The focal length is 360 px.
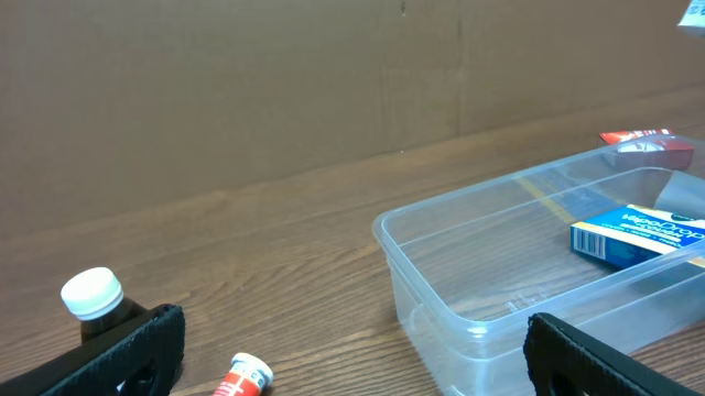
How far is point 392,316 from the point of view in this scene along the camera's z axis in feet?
1.046

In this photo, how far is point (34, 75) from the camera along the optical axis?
45.8 cm

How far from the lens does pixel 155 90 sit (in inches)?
19.78

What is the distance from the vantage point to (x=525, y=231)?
1.140 ft

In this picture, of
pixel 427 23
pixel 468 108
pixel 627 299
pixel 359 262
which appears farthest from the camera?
pixel 468 108

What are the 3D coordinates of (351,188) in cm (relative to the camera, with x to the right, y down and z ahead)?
(-0.4, -1.7, 54.4)

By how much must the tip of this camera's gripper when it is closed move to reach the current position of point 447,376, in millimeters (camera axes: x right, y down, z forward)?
(64, 87, 146)

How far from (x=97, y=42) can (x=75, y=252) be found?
0.928 feet

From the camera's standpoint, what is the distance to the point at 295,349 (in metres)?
0.301

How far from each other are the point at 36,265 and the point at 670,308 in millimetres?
676

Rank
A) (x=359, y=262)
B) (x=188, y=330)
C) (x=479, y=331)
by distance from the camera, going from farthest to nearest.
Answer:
(x=359, y=262) > (x=188, y=330) > (x=479, y=331)

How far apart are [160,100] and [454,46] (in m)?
0.466

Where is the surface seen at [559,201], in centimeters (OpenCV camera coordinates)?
(19.7, 0.2, 34.4)

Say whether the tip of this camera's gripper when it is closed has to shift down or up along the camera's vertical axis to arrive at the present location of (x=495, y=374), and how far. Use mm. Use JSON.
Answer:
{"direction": "down", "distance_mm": 70}

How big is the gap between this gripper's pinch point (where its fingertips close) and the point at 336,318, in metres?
0.241

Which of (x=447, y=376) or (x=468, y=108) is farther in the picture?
(x=468, y=108)

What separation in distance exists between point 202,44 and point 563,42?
613mm

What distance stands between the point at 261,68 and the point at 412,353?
0.441m

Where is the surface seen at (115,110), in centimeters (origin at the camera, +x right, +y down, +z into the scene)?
(-33.8, -12.6, 50.0)

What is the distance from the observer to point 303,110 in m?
0.571

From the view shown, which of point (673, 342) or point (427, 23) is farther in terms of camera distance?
point (427, 23)

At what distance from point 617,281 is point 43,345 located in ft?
1.573

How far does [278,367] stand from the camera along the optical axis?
28.7cm

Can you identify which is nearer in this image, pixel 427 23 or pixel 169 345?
pixel 169 345

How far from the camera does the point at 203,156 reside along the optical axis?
56.1cm

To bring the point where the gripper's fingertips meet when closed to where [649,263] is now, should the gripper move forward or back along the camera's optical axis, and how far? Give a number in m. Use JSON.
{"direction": "forward", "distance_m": 0.113}

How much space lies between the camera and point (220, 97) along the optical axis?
1.738ft
